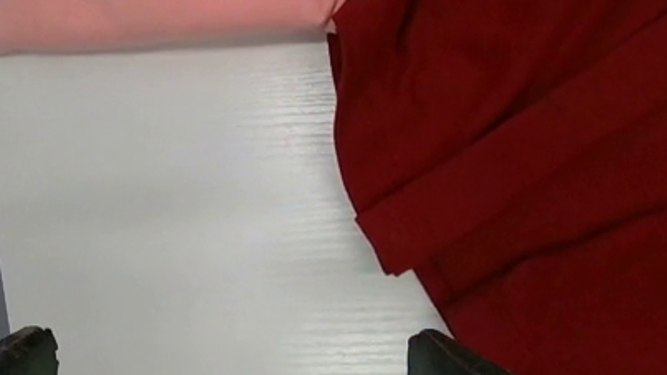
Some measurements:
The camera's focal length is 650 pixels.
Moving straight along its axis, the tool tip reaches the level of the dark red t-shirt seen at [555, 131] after 12.7 cm.
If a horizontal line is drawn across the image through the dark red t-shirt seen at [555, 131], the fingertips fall below it.
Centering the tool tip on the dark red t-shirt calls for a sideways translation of 13.0 cm right.
